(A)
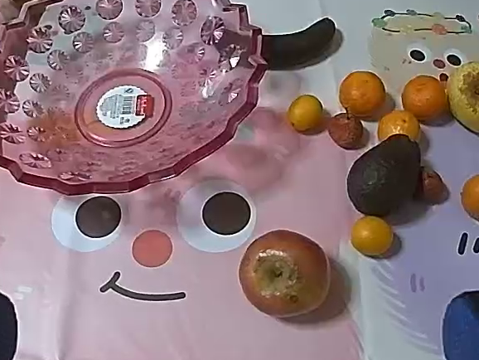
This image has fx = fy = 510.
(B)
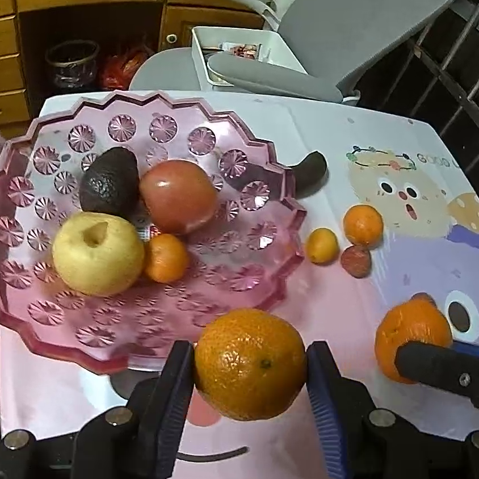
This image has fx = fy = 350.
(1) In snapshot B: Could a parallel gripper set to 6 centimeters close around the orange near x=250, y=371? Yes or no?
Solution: yes
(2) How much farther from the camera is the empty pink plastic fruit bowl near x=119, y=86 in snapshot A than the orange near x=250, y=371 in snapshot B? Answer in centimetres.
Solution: 42.0
